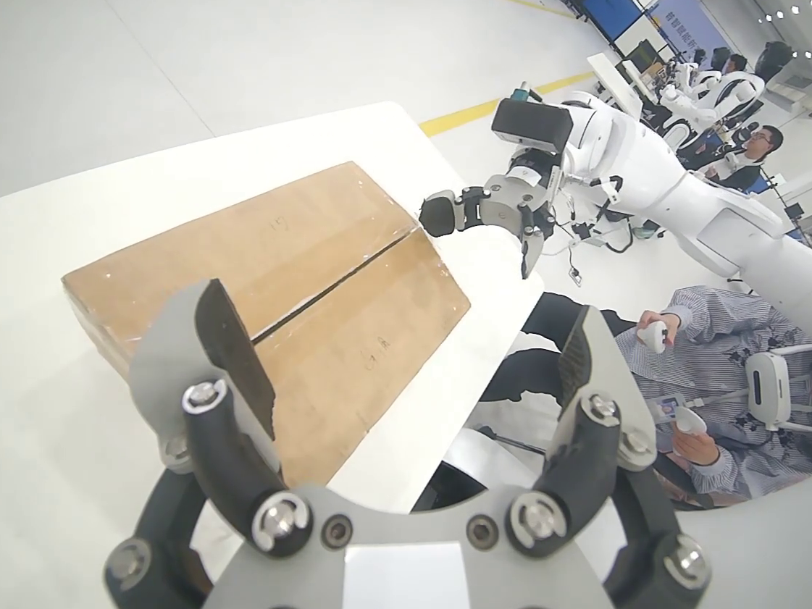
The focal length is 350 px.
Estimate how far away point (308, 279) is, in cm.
32.8
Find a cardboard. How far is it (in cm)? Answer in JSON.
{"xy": [344, 295], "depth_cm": 34.2}
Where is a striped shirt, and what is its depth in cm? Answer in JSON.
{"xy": [718, 366], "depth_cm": 76.0}
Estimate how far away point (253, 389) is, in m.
0.10
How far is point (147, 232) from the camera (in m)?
0.41
